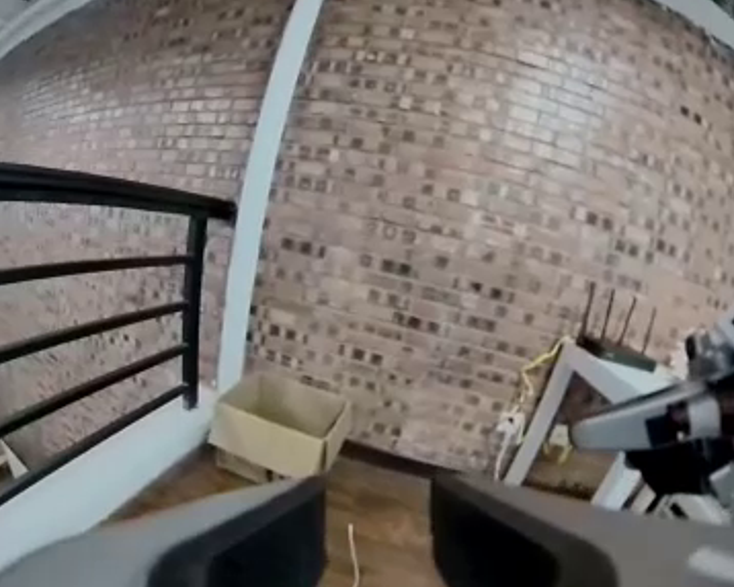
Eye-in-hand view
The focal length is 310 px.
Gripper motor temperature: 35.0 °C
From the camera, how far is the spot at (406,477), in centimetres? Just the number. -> 118.1
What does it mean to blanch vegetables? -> Boil briefly, then cool in ice water
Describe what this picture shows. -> A wide-angle view from a robot's gripper shows a room with brick-patterned walls, a black railing on the left, an open cardboard box on the floor, and a device with several antennas on a white stand to the right.
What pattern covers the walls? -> A brick pattern
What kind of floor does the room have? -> The floor is brown and looks like wood.
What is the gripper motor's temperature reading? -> 35.0 °C
